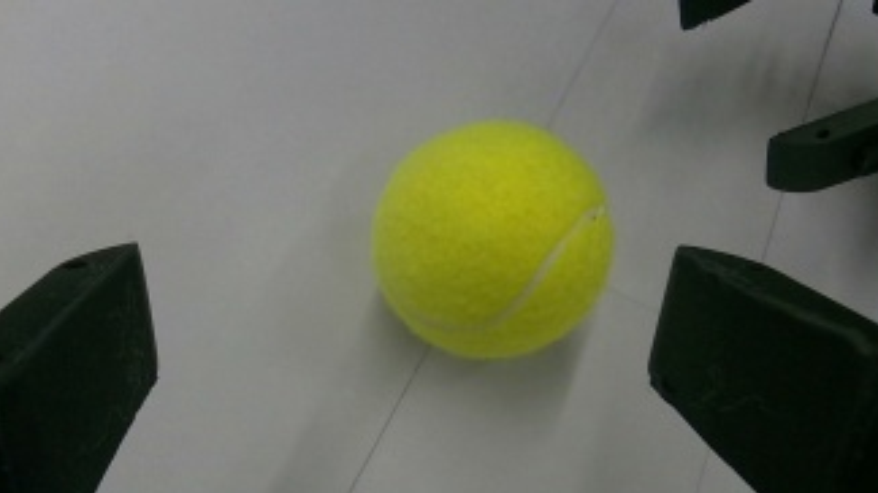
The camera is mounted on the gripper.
A grasp on the yellow-green tennis ball requires a jaw opening of about 0.06 meters.
The range from the camera to the yellow-green tennis ball is 0.14 meters.
